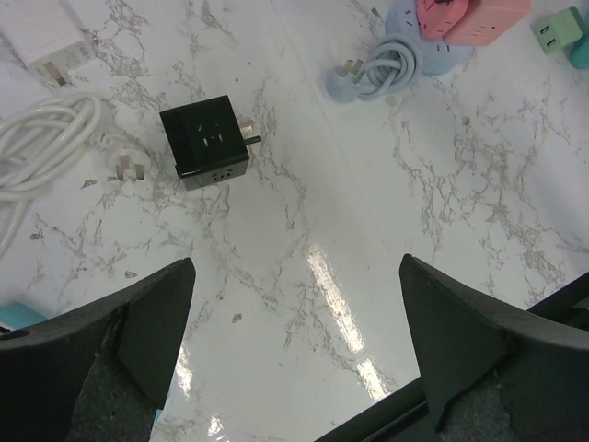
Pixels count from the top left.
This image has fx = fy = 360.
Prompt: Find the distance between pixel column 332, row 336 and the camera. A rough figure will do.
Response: 0.36 m

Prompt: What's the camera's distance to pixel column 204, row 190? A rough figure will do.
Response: 0.35 m

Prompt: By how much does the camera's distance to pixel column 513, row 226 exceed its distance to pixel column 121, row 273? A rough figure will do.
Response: 0.10 m

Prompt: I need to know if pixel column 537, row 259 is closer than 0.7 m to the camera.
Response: yes

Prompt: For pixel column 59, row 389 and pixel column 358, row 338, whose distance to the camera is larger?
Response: pixel column 358, row 338

